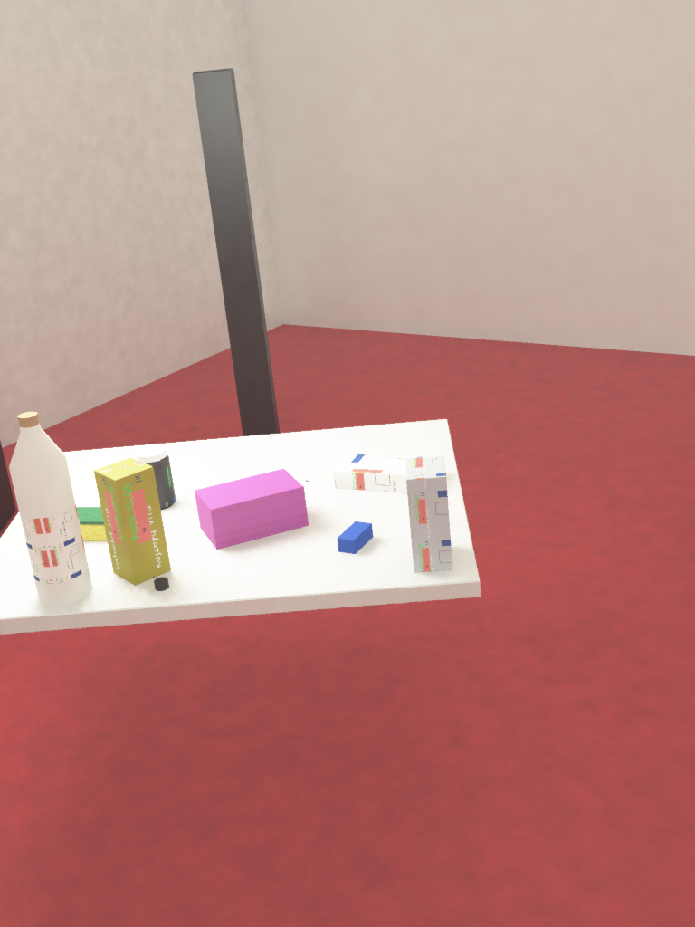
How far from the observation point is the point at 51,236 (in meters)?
4.52

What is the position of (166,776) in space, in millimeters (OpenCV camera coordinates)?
(-382, 662, 2365)

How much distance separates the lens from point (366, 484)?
83.15 inches

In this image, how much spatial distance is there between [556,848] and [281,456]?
931mm

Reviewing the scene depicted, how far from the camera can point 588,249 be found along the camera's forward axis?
4.79 m

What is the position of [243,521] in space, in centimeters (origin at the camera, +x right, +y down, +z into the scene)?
(-18.0, 10.1, 194.1)

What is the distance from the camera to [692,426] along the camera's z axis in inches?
155.12

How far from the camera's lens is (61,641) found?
9.677 ft

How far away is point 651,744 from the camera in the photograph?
2.31m

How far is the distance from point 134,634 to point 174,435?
155.2cm

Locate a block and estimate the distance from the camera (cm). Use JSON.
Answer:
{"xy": [355, 537], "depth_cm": 187.0}

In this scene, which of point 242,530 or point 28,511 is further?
point 242,530

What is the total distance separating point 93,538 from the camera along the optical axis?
2.02 meters

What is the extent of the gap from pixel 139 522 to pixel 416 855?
82.2 cm

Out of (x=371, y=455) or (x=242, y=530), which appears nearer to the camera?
(x=242, y=530)

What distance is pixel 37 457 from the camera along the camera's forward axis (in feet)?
5.64

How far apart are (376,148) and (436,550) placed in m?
3.77

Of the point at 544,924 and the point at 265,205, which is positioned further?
the point at 265,205
